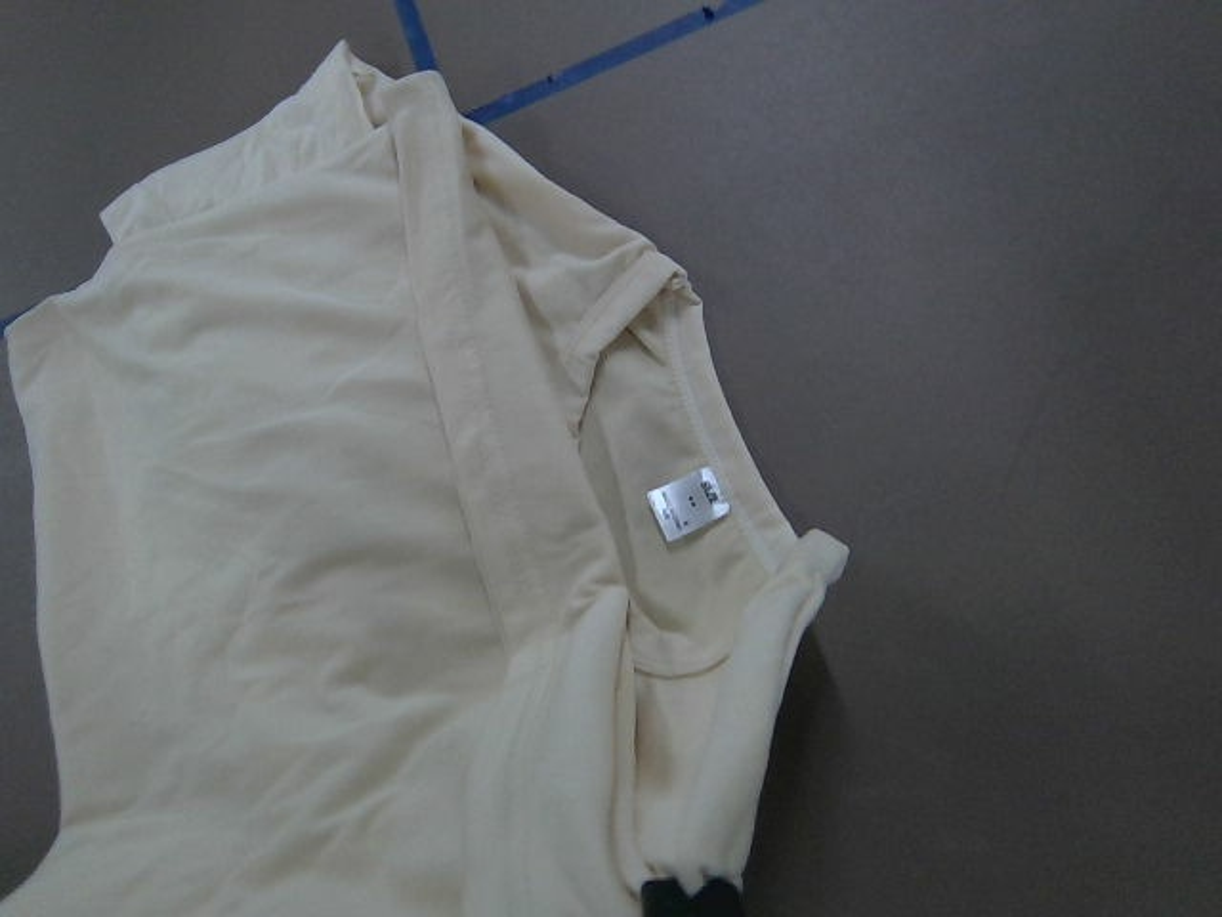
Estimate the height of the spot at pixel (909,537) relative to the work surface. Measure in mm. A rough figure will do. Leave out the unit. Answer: 0
